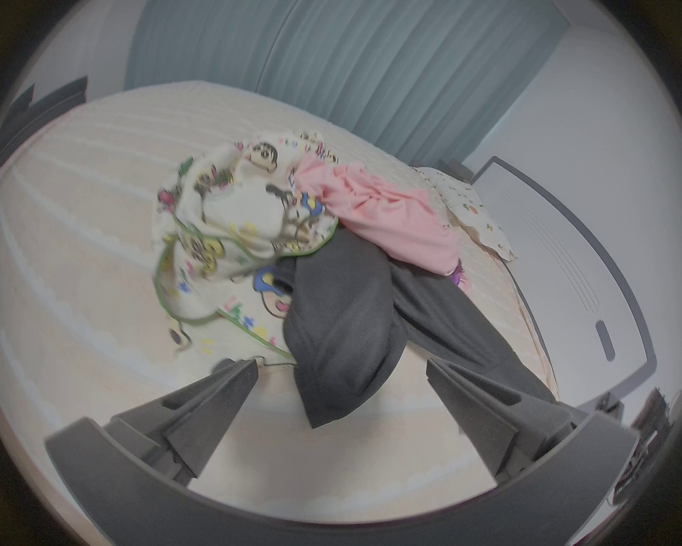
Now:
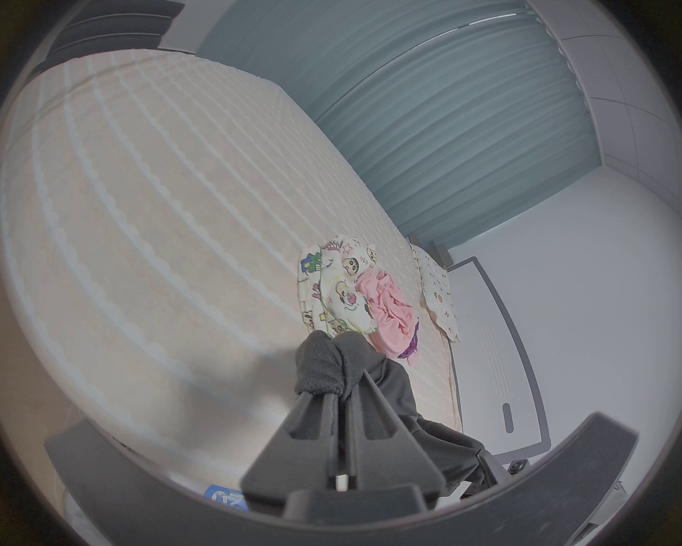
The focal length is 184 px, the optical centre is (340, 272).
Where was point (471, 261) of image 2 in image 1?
[493, 162]
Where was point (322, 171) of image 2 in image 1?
[251, 112]
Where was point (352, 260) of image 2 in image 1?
[258, 146]
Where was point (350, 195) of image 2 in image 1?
[302, 126]
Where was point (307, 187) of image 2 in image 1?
[218, 124]
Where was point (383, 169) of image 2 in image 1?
[348, 103]
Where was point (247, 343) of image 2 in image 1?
[60, 320]
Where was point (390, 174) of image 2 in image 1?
[359, 104]
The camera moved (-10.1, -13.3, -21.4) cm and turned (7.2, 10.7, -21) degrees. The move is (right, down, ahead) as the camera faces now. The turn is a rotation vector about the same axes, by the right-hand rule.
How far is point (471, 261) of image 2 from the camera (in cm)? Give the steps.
Same point in image 1: (493, 162)
Lens distortion: too large to triangulate
Depth by eye ≈ 139.4 cm
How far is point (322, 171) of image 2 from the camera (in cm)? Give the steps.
Same point in image 1: (251, 112)
Lens distortion: too large to triangulate
Depth by eye ≈ 67.5 cm
